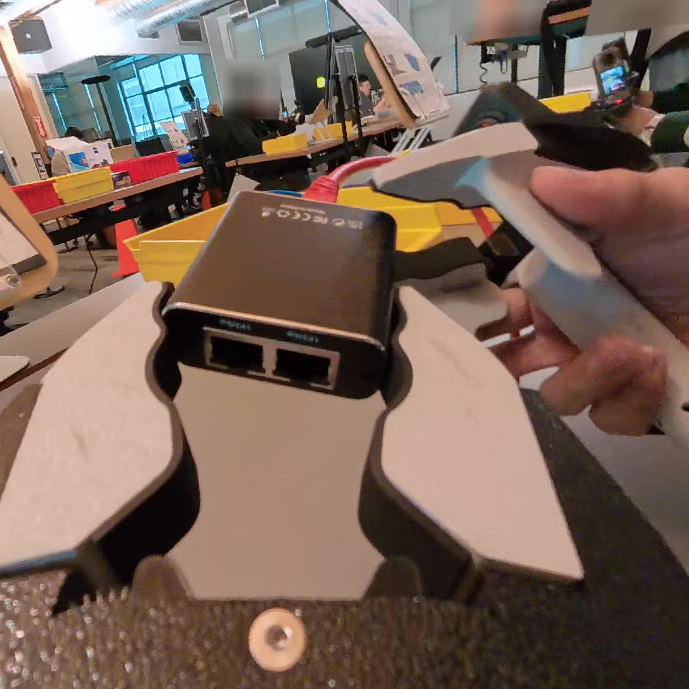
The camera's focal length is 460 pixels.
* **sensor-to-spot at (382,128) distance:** 381.7 cm
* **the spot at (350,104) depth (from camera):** 264.3 cm
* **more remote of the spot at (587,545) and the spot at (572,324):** the spot at (572,324)
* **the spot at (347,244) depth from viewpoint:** 12.3 cm
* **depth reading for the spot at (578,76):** 472.0 cm
